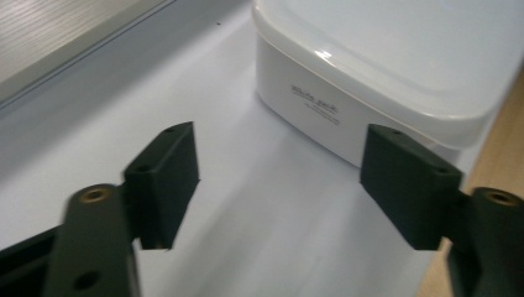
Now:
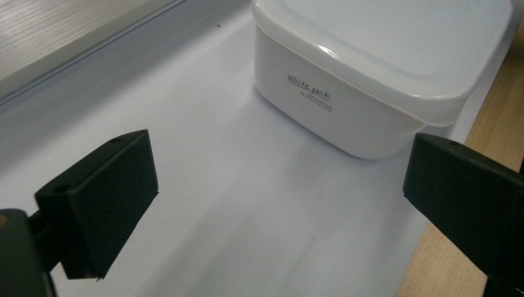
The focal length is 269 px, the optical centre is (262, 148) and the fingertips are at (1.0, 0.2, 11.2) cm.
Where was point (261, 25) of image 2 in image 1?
[262, 32]
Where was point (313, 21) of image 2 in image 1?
[318, 28]
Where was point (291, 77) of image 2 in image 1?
[294, 87]
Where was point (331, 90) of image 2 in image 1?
[338, 104]
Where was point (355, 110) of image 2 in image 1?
[363, 125]
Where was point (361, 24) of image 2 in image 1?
[371, 29]
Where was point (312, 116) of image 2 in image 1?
[317, 127]
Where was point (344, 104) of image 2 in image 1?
[351, 118]
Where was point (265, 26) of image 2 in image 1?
[266, 34]
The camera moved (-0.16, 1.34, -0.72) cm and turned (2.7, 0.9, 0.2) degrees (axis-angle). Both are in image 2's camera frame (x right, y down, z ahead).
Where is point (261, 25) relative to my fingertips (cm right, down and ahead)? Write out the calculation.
Match in image 1: (262, 32)
Lens distortion: small
With the camera's turn undone = (262, 32) rotated by (-2.7, -0.9, -0.2) degrees = (257, 47)
Shift in y = 47 - 25 = 22 px
Pixels from centre = 47 - 148 = -101 px
Depth = (focal length * move down - pixels from centre * move ahead) / shift = (269 * 1.34 - (-101) * (-0.72)) / 22 = (360.46 - 72.72) / 22 = 287.74 / 22 = 13.1 cm
Right of the camera = (x - centre x) * depth / focal length = (261 - 262) * 13.1 / 269 = 0.0 cm
Down from the camera = (y - centre y) * depth / focal length = (25 - 148) * 13.1 / 269 = -6.0 cm
Offset = (right, down, depth) - fingertips = (0.0, -6.0, 13.1) - (1.0, 0.2, 11.2) = (-1.0, -6.2, 1.9) cm
Between the fingers? no
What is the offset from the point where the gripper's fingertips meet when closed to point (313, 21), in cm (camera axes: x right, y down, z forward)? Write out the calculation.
Match in image 1: (318, 28)
Lens distortion: small
With the camera's turn undone = (318, 28) rotated by (-2.7, -0.9, -0.2) degrees = (312, 43)
Shift in y = 43 - 21 = 22 px
Pixels from centre = 43 - 148 = -105 px
Depth = (focal length * move down - pixels from centre * move ahead) / shift = (269 * 1.34 - (-105) * (-0.72)) / 22 = (360.46 - 75.6) / 22 = 284.86 / 22 = 12.9 cm
Right of the camera = (x - centre x) * depth / focal length = (313 - 262) * 12.9 / 269 = 2.4 cm
Down from the camera = (y - centre y) * depth / focal length = (21 - 148) * 12.9 / 269 = -6.1 cm
Offset = (right, down, depth) - fingertips = (2.4, -6.1, 12.9) - (1.0, 0.2, 11.2) = (1.4, -6.3, 1.7) cm
Between the fingers? no
